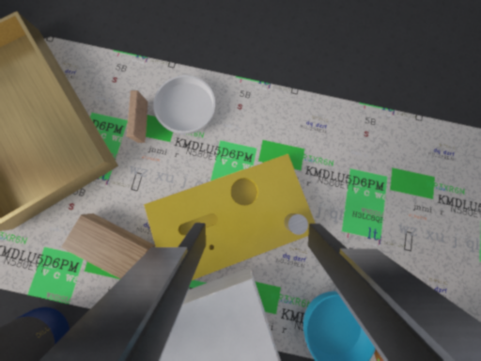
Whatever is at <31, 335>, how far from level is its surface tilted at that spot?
90°
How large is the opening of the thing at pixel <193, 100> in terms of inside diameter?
7.0 cm
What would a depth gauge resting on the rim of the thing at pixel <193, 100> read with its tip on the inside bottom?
0.9 cm
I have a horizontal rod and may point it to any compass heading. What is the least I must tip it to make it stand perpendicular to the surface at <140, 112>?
2°
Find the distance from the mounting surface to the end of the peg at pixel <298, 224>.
1.6 cm
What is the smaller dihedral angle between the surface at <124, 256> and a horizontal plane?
0°
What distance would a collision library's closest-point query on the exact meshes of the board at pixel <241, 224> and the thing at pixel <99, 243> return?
0.5 cm
